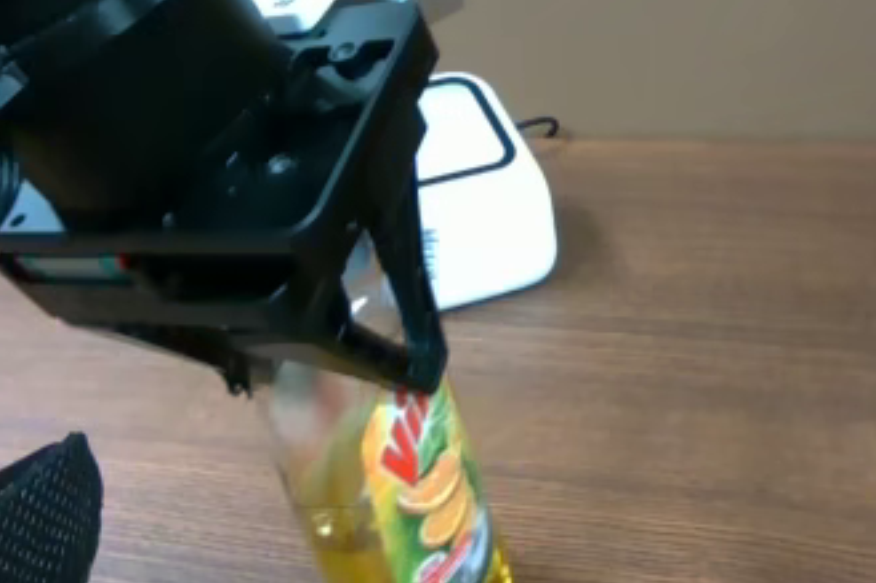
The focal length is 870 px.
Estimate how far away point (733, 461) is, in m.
0.346
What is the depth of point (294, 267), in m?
0.159
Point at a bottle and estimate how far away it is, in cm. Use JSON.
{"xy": [368, 440], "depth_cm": 23.0}
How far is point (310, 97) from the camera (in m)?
0.168
